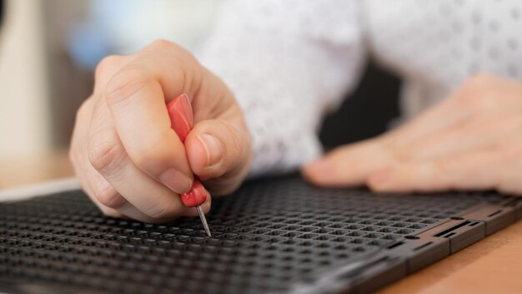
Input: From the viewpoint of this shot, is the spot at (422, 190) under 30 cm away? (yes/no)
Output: no
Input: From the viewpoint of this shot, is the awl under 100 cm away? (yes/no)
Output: yes
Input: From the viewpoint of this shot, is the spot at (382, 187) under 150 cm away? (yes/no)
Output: yes
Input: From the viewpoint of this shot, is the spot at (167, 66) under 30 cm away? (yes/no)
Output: no
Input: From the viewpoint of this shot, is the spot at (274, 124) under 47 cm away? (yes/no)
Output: no
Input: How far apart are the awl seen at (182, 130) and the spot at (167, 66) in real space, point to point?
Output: roughly 4.2 cm
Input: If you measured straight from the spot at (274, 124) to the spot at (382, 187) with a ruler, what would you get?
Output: roughly 13.2 cm
